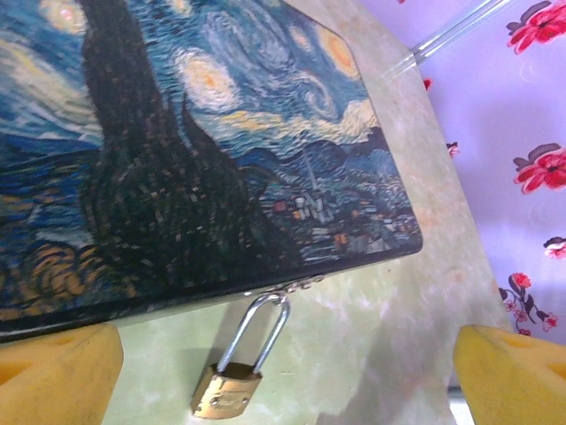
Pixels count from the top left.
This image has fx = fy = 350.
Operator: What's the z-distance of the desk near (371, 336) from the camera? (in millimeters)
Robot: 302 millimeters
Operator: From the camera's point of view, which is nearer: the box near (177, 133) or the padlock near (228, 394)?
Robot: the box
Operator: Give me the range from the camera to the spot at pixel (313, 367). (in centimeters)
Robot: 24.4 centimeters
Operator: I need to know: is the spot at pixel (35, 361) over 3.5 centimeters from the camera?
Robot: yes
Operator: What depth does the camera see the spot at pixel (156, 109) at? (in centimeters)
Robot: 12.4 centimeters
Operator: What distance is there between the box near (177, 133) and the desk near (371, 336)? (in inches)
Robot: 9.9 inches
